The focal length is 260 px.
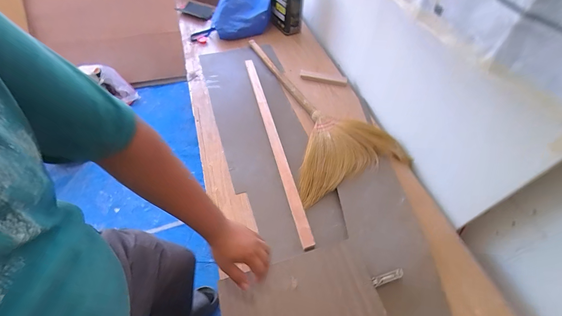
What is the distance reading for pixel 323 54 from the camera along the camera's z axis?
3.924 feet

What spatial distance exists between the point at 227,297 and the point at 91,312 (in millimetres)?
361

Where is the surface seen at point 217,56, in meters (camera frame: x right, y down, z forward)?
(-0.282, -0.450, 1.155)

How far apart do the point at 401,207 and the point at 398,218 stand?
0.032 metres

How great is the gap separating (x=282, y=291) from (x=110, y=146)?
44.2cm

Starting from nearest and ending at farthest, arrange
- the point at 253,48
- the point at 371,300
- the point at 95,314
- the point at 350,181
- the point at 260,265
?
the point at 95,314
the point at 260,265
the point at 371,300
the point at 350,181
the point at 253,48

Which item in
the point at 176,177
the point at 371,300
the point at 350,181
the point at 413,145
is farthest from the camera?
the point at 413,145

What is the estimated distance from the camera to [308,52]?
1240 millimetres

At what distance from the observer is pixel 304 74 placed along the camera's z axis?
3.491ft

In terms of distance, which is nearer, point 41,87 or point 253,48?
point 41,87

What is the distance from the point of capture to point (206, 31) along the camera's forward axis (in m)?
1.271

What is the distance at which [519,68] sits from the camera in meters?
0.485

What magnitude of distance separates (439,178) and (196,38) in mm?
1690

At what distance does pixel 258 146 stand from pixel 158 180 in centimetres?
45.5

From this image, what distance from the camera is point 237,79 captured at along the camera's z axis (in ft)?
3.498

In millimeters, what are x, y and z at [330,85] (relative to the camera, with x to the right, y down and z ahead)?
(193, -286, 1028)

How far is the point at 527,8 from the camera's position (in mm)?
443

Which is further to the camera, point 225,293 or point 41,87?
point 225,293

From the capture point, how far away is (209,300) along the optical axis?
108.7 cm

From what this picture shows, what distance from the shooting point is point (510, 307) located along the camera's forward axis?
576 mm

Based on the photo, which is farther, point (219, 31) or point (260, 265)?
point (219, 31)

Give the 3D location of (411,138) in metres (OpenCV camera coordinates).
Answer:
(0.847, -0.129, 1.689)

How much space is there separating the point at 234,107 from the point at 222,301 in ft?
2.247
